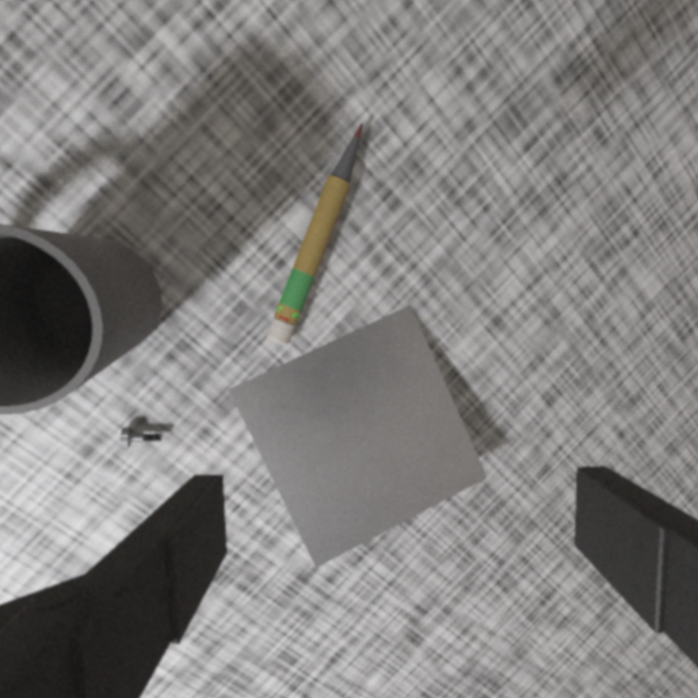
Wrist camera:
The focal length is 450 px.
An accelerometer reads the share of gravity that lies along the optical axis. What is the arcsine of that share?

74°.

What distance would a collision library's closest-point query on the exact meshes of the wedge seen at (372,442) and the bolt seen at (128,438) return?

0.05 m.

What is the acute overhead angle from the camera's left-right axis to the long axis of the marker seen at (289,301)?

67°.

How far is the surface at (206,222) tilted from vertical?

90°.

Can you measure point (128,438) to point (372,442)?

0.14 m.

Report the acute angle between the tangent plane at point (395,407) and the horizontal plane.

11°.

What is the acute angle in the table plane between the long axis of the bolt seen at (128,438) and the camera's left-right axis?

5°.

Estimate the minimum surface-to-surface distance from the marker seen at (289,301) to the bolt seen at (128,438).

0.08 m.

